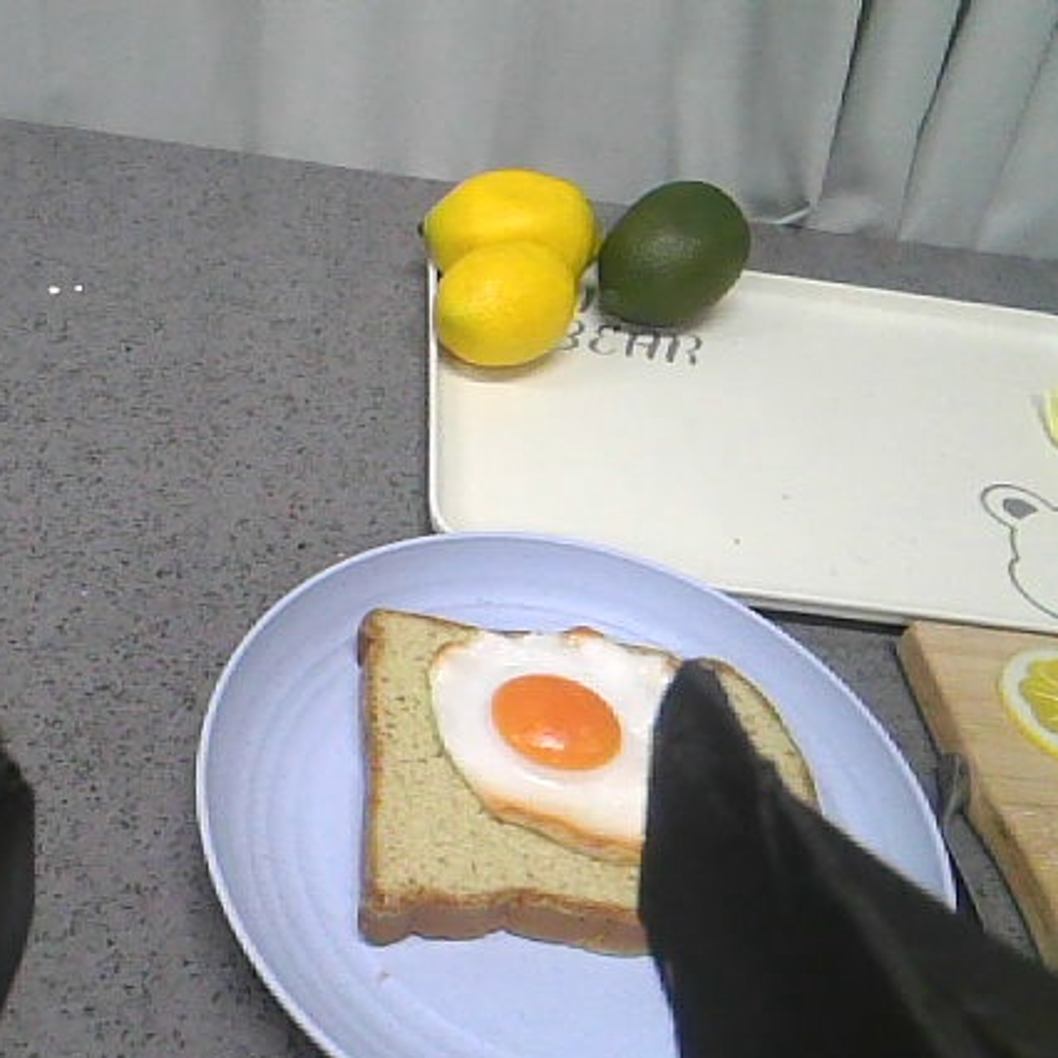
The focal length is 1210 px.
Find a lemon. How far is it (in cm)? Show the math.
Location: (505, 299)
Opposite edges: (435, 304), (574, 304)
Size in the image = 574 − 435 = 139 px
Physical size ≈ 6.5 cm
Depth = focal length × physical size / size in the image = 1210 × 6.5 / 139 = 56.6 cm
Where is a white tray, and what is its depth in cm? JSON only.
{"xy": [830, 448], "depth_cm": 57.1}
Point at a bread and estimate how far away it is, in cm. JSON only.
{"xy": [450, 870], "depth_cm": 34.5}
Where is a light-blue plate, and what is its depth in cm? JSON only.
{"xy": [527, 1049], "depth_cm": 33.3}
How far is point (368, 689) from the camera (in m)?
0.39
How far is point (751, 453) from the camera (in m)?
0.56
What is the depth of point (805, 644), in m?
0.47
